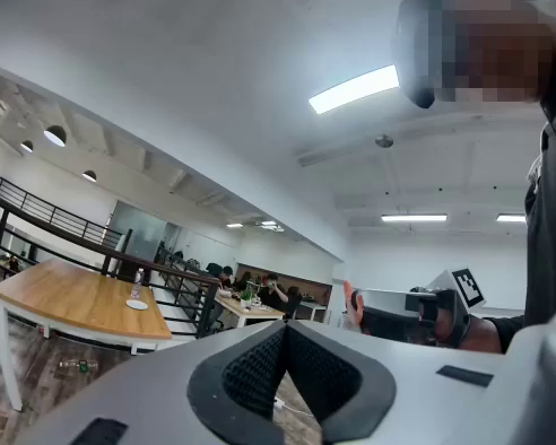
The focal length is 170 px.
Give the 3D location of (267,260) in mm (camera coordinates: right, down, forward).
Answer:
(-411, 1418, 6294)

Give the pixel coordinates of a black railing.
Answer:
(53,232)

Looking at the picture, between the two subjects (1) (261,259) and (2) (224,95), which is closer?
(2) (224,95)

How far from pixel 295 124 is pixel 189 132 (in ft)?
5.087

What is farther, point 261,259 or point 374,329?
point 261,259

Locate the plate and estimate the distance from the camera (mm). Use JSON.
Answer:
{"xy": [137, 304], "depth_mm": 908}

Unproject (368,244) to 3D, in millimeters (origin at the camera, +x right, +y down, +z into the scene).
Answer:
(2311, 536, 3995)

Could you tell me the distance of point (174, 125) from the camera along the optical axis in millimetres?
1659

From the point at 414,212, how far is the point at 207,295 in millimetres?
4205

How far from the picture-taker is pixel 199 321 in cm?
181.7

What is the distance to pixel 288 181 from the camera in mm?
2865

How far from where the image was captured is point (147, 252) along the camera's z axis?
617.0cm

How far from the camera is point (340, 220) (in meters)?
4.061

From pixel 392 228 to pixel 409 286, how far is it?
1426mm

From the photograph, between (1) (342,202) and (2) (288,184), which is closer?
(2) (288,184)

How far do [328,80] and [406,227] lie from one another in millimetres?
3489

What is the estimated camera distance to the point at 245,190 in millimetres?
2259

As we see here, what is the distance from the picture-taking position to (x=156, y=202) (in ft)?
19.547

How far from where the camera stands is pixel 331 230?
12.317 feet
